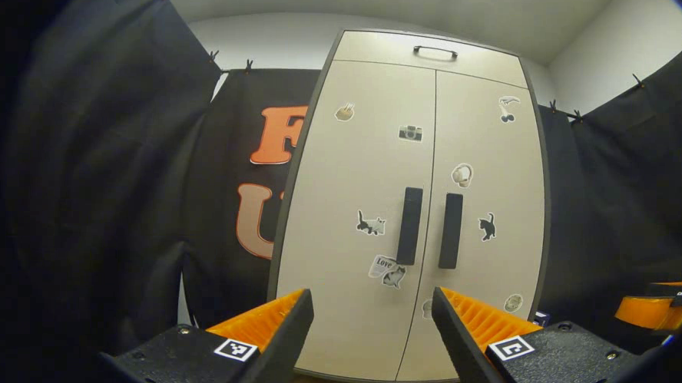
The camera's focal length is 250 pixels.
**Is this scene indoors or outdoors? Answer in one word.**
Indoors

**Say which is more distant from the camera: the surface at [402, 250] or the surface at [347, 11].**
The surface at [347, 11].

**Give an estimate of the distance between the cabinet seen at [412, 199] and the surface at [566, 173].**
93.9 cm.

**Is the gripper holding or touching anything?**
No, the gripper's fingers are open with nothing between them.

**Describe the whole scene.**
A tall, pale piece of furniture with two doors, dark vertical handles and a drawer at the top stands in front of the camera, with stickers including cats and a camera on its doors. Black fabric hangs on both sides, with large orange and tan letters on the left. Two gripper fingers with orange inner pads reach in from the bottom of the view.

